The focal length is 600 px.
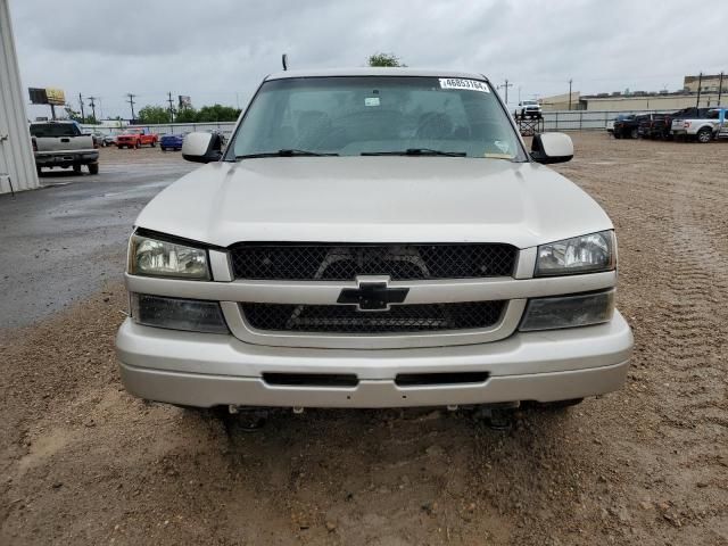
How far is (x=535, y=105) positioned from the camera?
5694 centimetres

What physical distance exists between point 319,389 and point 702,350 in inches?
113

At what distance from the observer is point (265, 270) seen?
7.29 feet

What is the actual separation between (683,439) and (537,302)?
4.25ft

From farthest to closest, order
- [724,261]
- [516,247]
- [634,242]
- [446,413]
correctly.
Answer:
[634,242]
[724,261]
[446,413]
[516,247]

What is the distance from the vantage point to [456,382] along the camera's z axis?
7.13 ft

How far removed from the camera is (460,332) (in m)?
2.24

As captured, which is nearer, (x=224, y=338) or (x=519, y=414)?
(x=224, y=338)

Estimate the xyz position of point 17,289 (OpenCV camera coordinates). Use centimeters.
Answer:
(-326, 16, 569)

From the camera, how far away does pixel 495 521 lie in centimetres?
234

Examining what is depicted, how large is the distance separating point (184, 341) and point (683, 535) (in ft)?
6.51

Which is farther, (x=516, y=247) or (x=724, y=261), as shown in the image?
(x=724, y=261)

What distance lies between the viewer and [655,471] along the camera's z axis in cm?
265

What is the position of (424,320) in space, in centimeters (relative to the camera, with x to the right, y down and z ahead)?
(23, 18, 227)

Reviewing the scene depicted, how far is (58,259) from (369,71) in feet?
15.8

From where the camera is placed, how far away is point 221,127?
60.5 metres

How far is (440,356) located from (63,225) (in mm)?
8981

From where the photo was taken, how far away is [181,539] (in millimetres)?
2260

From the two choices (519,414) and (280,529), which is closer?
(280,529)

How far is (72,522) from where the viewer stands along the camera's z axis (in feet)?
7.77

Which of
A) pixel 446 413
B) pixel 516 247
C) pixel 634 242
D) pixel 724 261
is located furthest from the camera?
pixel 634 242

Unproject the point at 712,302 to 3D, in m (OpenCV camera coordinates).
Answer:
(2.75, 0.23, 4.77)

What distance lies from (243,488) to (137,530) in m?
0.44
